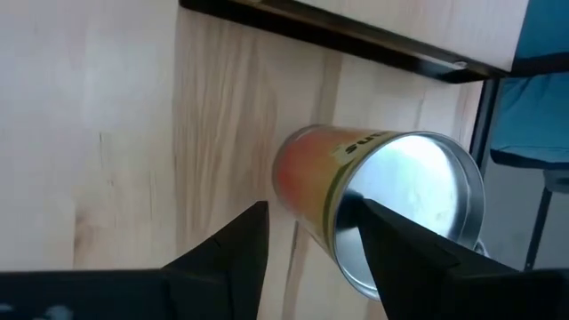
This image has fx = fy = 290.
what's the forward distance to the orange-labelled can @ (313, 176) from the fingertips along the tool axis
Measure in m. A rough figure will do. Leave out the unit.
0.02
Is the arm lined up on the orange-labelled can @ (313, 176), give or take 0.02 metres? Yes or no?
Yes
